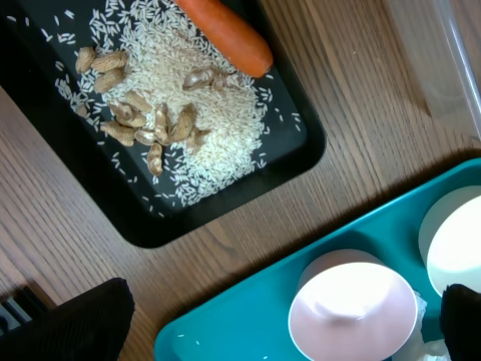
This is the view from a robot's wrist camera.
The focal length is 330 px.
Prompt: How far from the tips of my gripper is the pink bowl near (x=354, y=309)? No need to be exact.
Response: 28 cm

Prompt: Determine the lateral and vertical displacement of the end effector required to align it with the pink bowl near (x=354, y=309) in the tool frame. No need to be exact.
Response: 7 cm right, 20 cm down

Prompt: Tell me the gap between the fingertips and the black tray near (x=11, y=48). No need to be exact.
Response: 29 cm

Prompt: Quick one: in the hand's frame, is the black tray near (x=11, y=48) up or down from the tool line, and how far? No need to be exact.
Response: 6 cm up

